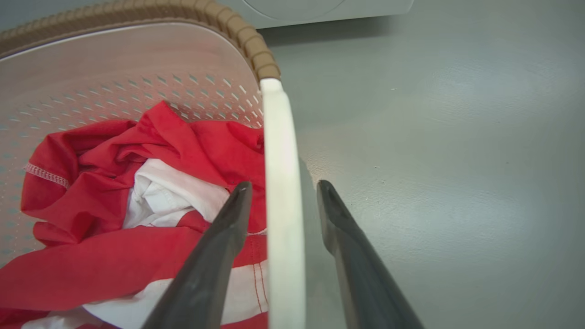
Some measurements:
Prompt: Which of the point at (x=82, y=183) and the point at (x=530, y=104) is at the greater distance from the camera?
Response: The point at (x=530, y=104) is farther.

Prompt: How far from the point at (x=372, y=175) is the point at (x=369, y=117) (cm)?
Response: I get 6.6 cm.

Prompt: Estimate the true distance between the point at (x=82, y=183) and the point at (x=488, y=76). (in cm)
Response: That's roughly 40.3 cm.

Prompt: Which is at a greater distance from the camera, the point at (x=455, y=107) or the point at (x=94, y=196)?
Response: I'd go with the point at (x=455, y=107).

Prompt: Next, the distance between the point at (x=94, y=196) and the point at (x=530, y=104). (in cm)
Response: It comes to 42.4 cm.

Prompt: From where this photo was taken, how far away is the point at (x=488, y=76) (cm)?
Response: It's roughly 23.7 cm from the lens.

